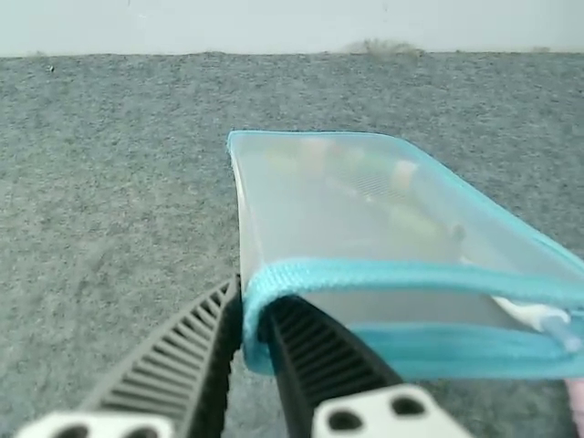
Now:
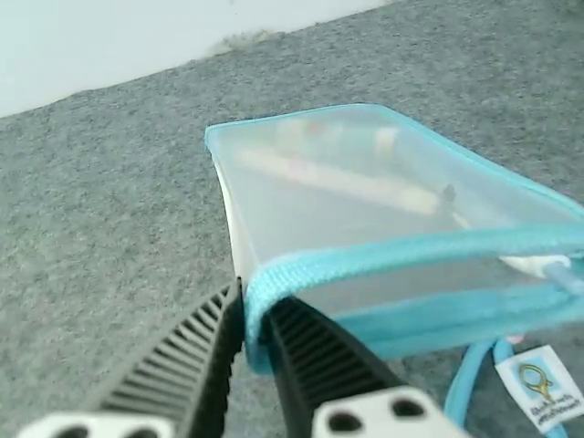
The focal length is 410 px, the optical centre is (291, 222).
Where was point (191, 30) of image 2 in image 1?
[337, 23]
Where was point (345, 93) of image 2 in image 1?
[474, 130]
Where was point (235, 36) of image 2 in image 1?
[377, 41]
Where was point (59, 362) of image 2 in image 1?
[154, 301]
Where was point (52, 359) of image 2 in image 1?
[148, 296]
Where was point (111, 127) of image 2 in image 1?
[238, 93]
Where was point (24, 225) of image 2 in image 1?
[141, 162]
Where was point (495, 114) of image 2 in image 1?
out of view
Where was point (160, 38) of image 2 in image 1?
[306, 22]
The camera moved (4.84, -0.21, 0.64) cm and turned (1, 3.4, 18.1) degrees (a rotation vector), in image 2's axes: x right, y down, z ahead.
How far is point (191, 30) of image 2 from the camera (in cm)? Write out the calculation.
Match in image 1: (337, 23)
Lens distortion: small
Without the rotation = (337, 23) rotated by (-1, -3.4, -18.1) degrees = (250, 31)
Parallax in x = 250 - 191 = 59 px
Pixels from centre = 250 - 291 = -41 px
Depth = (focal length * move right - pixels from centre * move ahead) / parallax = (410 * 4.84 - (-41) * 0.64) / 59 = (1984.4 - (-26.24)) / 59 = 2010.64 / 59 = 34.1 cm
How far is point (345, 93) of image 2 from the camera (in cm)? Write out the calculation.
Match in image 1: (474, 130)
Lens distortion: small
Without the rotation = (474, 130) rotated by (-1, -3.4, -18.1) degrees = (410, 92)
Parallax in x = 410 - 345 = 65 px
Pixels from centre = 410 - 291 = 119 px
Depth = (focal length * move right - pixels from centre * move ahead) / parallax = (410 * 4.84 - 119 * 0.64) / 65 = (1984.4 - 76.16) / 65 = 1908.24 / 65 = 29.4 cm
